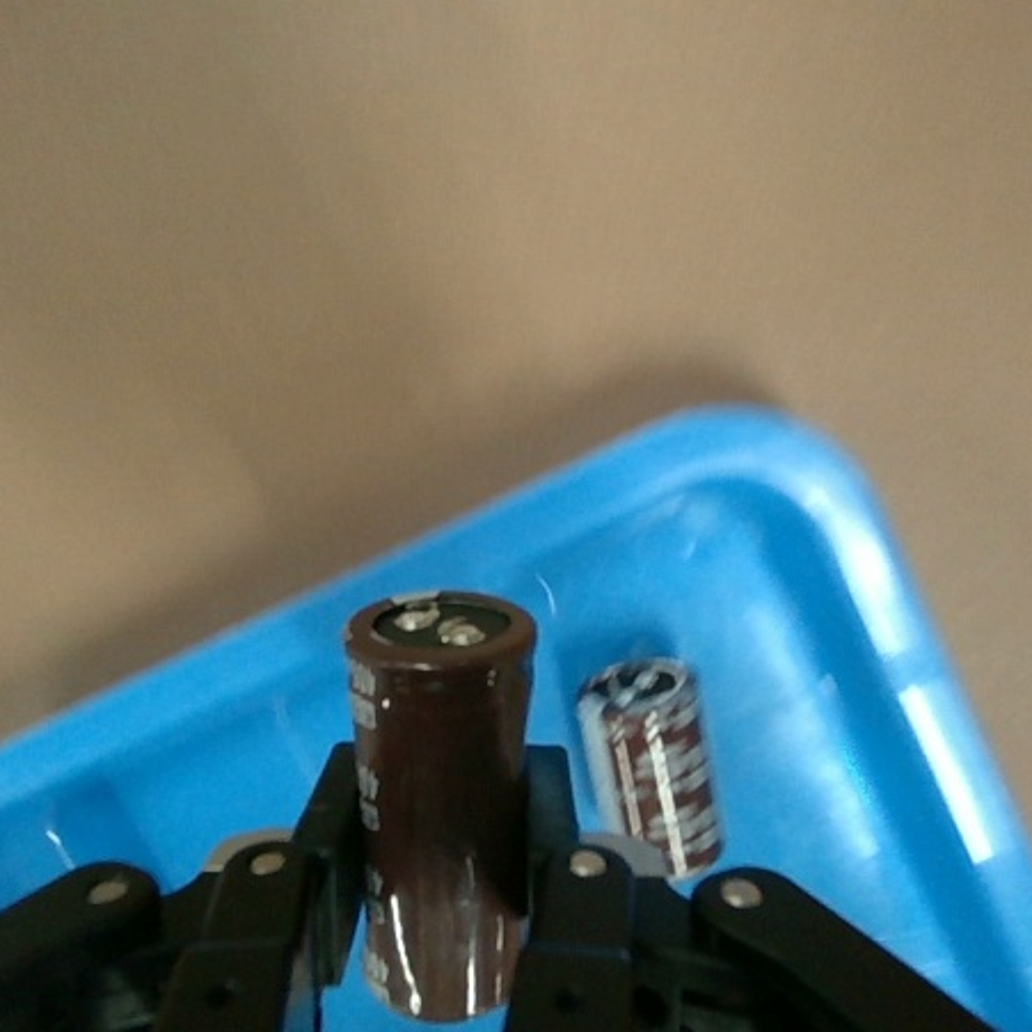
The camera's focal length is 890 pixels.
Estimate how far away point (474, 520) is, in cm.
19.4
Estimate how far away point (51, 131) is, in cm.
21.8
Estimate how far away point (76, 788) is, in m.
0.23
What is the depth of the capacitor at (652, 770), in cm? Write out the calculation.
Real span ~ 2.9 cm
Edges: (591, 781), (710, 760)
Span in the image = sqrt((710 - 591)**2 + (781 - 760)**2) = 121 px
Depth = focal length * real span / span in the image = 890 * 2.9 / 121 = 21.3 cm
